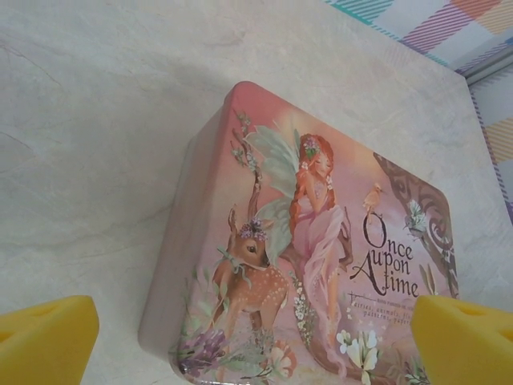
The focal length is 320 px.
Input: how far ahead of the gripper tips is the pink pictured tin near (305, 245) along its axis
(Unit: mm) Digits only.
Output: 94
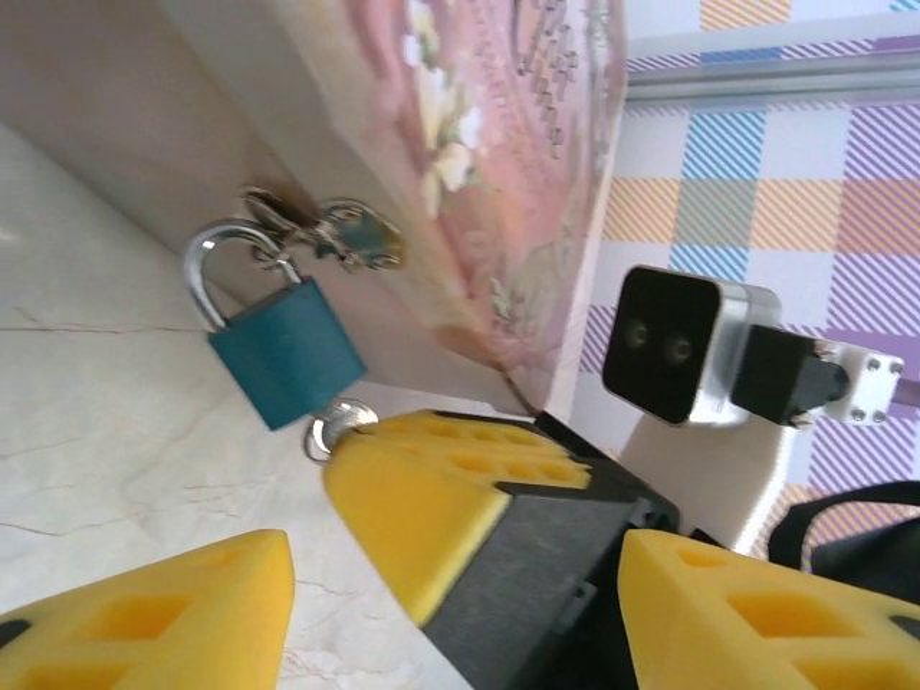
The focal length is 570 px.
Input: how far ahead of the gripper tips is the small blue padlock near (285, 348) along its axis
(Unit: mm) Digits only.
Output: 17
